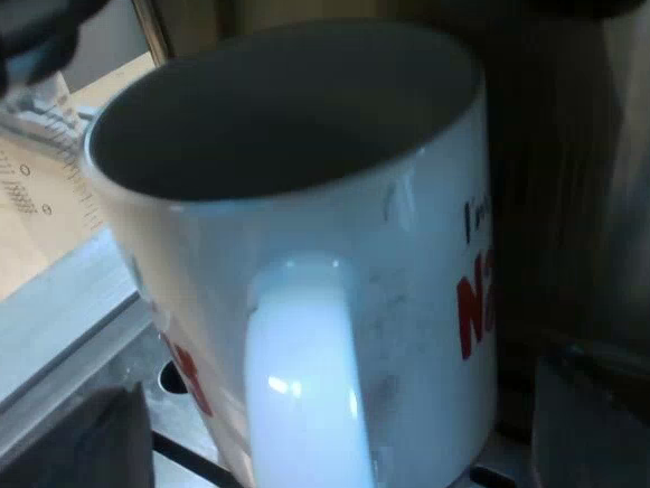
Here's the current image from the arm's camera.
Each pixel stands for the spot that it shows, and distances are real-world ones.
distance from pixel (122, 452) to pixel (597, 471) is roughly 2.5 inches
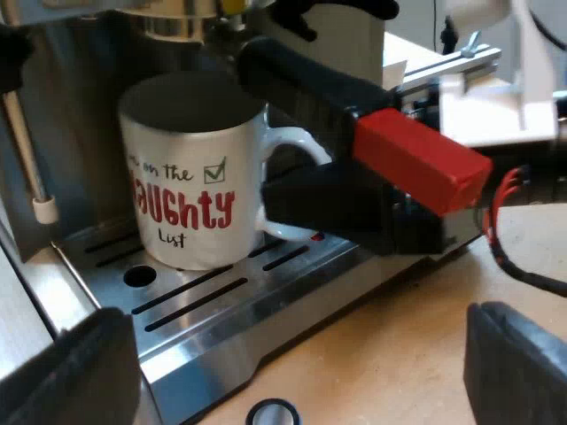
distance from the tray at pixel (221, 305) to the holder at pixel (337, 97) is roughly 5.8 inches
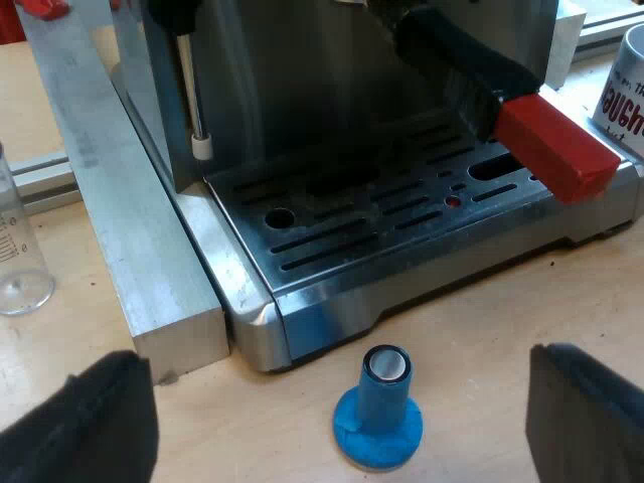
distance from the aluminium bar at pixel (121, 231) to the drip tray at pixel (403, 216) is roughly 6.9 inches
